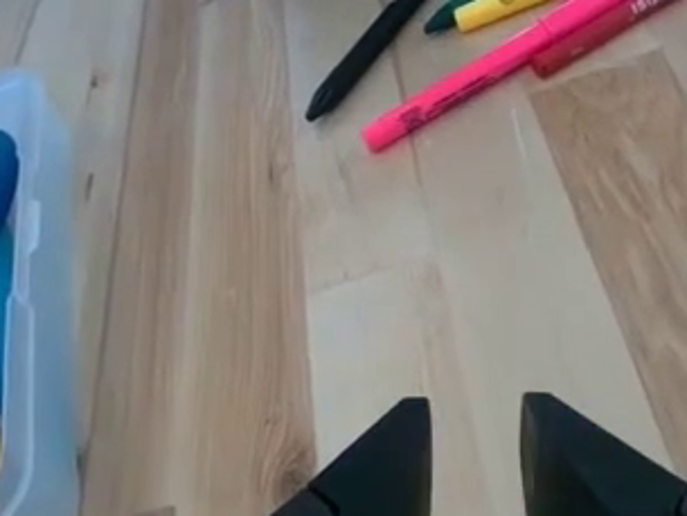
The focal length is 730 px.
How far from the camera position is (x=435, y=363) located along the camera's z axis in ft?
0.657

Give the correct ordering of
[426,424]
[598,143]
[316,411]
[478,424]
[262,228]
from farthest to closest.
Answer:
[262,228]
[598,143]
[316,411]
[478,424]
[426,424]

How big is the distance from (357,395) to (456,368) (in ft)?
0.095

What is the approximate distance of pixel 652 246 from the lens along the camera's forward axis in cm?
19.6

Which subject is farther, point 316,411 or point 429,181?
point 429,181

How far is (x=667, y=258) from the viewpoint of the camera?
0.192 m

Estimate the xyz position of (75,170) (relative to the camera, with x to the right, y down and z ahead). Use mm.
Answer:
(-114, -37, 330)

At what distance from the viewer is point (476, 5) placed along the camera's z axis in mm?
281

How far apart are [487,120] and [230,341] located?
0.374ft

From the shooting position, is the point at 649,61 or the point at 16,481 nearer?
the point at 16,481

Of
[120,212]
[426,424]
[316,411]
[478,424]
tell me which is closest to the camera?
[426,424]

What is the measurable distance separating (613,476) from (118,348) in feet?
0.679

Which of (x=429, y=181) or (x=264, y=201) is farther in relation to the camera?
(x=264, y=201)

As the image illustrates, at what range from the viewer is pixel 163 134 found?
32.1cm

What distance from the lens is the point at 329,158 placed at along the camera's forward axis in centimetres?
27.0

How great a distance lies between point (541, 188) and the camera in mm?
224

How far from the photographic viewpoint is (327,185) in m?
0.262

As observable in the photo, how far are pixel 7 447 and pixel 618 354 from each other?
0.161 m

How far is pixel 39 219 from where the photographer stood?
0.255m

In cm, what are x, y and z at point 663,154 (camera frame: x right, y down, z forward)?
(9.7, -3.1, 21.4)

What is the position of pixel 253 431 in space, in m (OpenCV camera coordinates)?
(-0.025, 0.050, 0.210)

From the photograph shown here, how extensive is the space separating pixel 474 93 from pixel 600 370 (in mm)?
121

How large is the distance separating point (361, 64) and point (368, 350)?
0.422 feet
